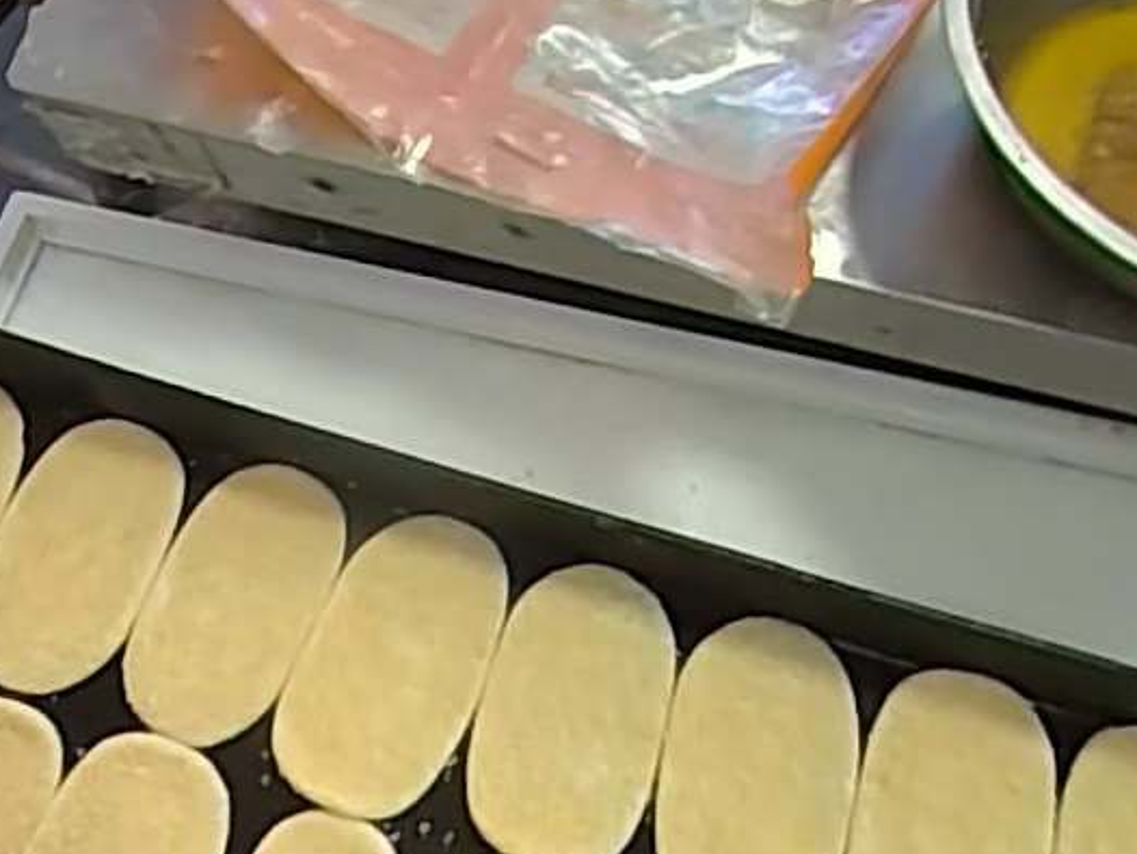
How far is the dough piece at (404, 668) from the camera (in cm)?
46.5
